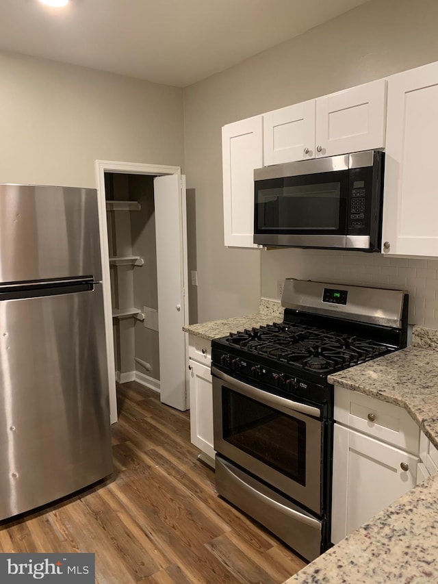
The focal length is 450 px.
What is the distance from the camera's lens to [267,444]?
2236 millimetres

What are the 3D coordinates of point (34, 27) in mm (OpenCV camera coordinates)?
(-1050, -1507, 2553)

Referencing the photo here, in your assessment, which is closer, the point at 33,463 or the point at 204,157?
the point at 33,463

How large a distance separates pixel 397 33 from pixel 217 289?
83.0 inches

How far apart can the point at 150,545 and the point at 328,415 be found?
1146mm

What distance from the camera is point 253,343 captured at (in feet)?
7.76

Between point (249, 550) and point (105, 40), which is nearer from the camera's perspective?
point (249, 550)

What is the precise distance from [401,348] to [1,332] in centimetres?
202

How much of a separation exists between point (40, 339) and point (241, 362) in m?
1.08

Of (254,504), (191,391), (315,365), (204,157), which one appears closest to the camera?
(315,365)

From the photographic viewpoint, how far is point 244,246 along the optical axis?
108 inches

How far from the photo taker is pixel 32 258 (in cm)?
233

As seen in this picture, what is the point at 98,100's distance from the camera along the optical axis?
10.9 feet

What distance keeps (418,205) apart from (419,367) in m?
0.70

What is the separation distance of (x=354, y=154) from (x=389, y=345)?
95cm

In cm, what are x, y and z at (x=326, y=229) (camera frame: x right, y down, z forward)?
(52, -30, 218)

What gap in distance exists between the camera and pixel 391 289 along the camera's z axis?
7.56 feet

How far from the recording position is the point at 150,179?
167 inches

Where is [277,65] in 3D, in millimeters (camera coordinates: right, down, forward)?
(380, -1473, 2916)

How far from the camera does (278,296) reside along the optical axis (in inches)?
120

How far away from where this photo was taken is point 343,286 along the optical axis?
2.52 m

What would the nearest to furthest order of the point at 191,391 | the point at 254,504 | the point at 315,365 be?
the point at 315,365, the point at 254,504, the point at 191,391

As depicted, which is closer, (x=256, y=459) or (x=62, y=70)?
(x=256, y=459)
